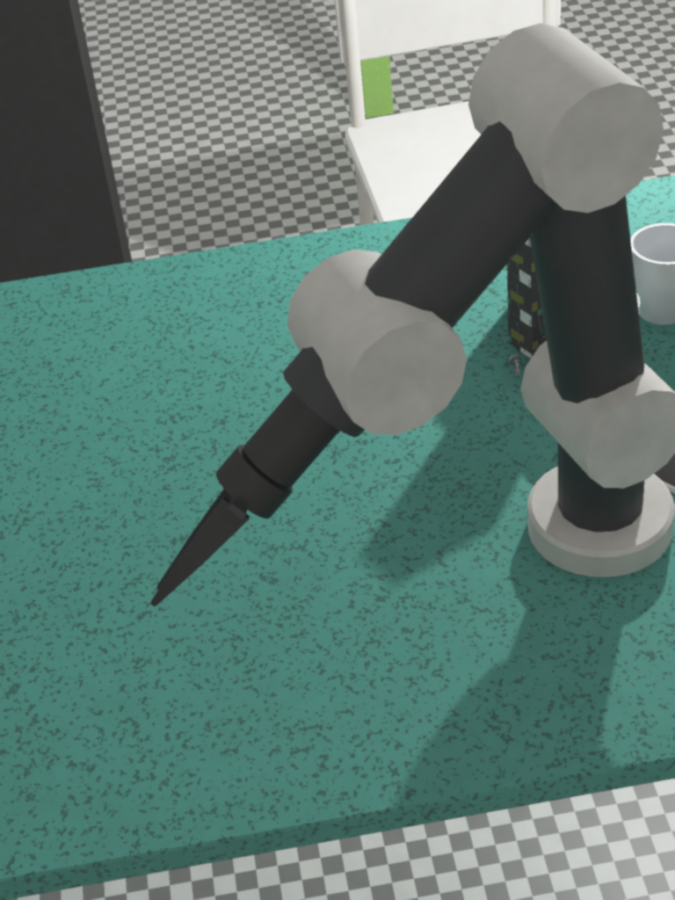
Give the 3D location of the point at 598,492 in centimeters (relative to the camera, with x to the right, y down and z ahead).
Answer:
(24.6, 4.0, 150.2)

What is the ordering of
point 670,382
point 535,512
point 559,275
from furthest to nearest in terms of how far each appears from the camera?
point 670,382 > point 535,512 > point 559,275

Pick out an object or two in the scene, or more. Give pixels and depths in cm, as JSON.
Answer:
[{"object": "bolt", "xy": [516, 363], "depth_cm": 178.3}]

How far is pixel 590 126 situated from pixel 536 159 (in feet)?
0.154

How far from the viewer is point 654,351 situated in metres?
1.794

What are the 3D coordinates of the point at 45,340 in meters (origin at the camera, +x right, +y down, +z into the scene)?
(-0.351, -0.131, 1.913)

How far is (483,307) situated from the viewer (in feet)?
6.185

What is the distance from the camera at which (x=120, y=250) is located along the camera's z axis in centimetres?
279.1

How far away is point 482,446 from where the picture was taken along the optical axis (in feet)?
5.569

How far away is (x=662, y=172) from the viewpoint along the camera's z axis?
3.680 meters

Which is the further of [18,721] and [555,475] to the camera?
[555,475]

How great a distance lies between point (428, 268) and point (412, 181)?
65.18 inches

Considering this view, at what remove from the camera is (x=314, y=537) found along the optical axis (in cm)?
161.6

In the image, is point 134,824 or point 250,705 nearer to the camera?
point 134,824

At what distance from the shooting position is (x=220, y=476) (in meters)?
1.340

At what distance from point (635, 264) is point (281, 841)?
79.2 centimetres

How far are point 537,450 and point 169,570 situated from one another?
18.59 inches

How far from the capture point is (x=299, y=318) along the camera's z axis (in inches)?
52.09
